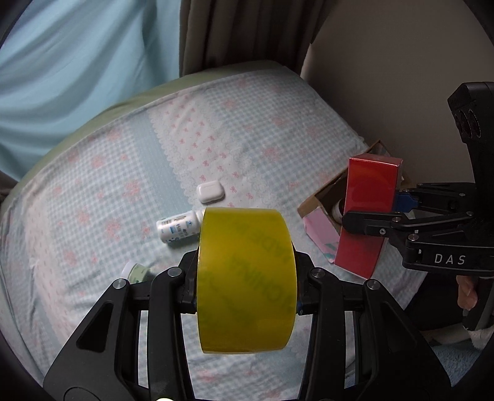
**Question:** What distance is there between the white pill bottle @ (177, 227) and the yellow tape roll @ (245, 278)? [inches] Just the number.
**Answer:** 12.1

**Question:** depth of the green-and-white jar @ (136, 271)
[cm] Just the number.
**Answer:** 28.6

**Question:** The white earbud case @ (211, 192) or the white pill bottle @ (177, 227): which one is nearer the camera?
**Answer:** white pill bottle

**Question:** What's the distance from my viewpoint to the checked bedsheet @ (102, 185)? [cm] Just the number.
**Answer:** 38.7

